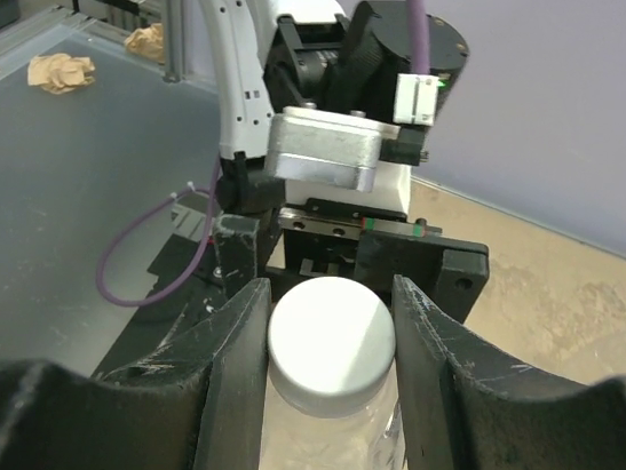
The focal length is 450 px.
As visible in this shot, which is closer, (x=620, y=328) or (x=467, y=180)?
(x=620, y=328)

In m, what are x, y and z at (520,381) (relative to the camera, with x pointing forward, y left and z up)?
(0.065, -0.031, -0.022)

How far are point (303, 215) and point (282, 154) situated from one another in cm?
6.1

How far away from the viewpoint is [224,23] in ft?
1.500

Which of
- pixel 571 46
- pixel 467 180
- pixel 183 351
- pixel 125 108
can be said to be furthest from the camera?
pixel 467 180

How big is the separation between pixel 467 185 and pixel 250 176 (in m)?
0.464

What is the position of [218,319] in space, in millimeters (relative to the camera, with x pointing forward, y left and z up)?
(106, 22, -20)

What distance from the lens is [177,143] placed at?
0.709 meters

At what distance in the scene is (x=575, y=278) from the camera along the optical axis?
0.693 metres

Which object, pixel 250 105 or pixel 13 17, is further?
pixel 13 17

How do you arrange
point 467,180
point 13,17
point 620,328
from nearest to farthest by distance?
point 620,328
point 467,180
point 13,17

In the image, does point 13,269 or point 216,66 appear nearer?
point 216,66

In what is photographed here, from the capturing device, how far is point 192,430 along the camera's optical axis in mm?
69

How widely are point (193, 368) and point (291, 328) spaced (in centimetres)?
5.4

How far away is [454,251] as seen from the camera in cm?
20.2

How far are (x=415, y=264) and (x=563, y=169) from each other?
2.097 feet

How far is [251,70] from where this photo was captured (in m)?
0.478

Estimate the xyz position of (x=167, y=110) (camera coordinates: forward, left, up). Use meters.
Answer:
(0.753, 0.239, 0.206)

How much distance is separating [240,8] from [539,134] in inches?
19.69

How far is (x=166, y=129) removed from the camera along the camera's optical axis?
72.3 centimetres

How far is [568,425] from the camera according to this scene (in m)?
0.042

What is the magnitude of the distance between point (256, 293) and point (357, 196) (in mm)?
95

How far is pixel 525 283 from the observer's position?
2.195 feet
